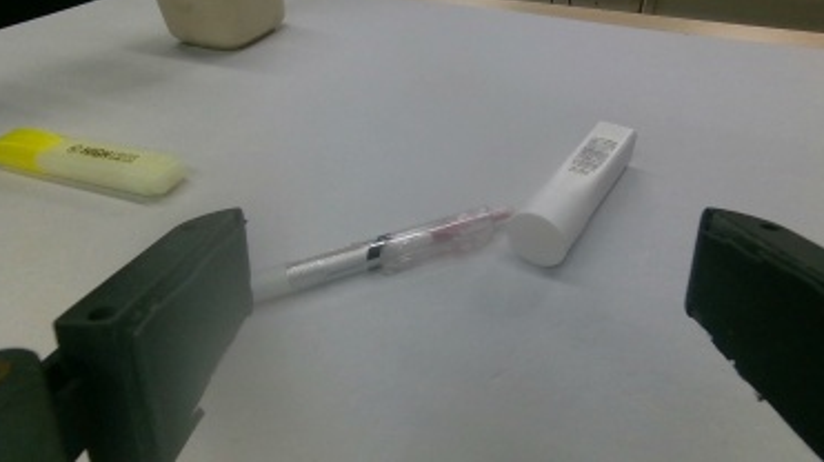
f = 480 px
> Of the highlighter near [141, 172] and the white tube near [547, 225], which is a longer way from the camera?
the highlighter
> i need the depth for the pen
Give it in inches. A rough figure will do.
8 in
> Is the width of the white tube near [547, 225] above 2.1 in?
no
